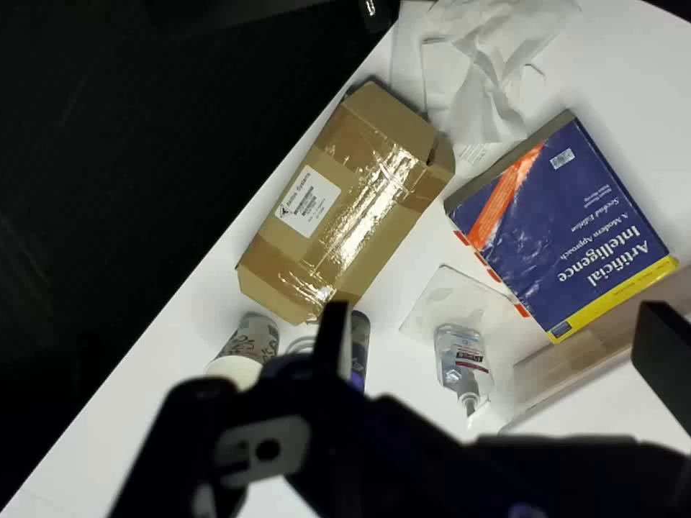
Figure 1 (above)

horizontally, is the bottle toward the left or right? right
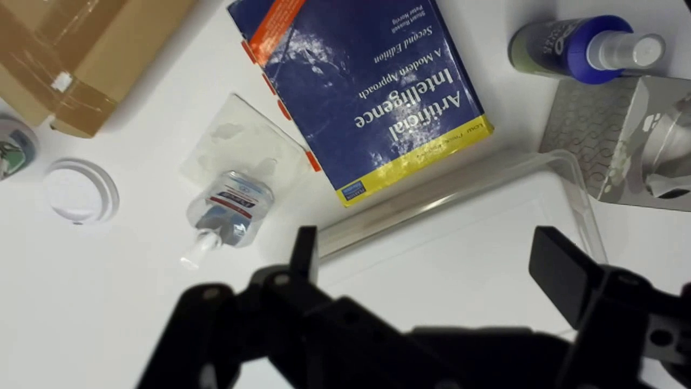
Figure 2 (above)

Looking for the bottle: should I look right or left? left
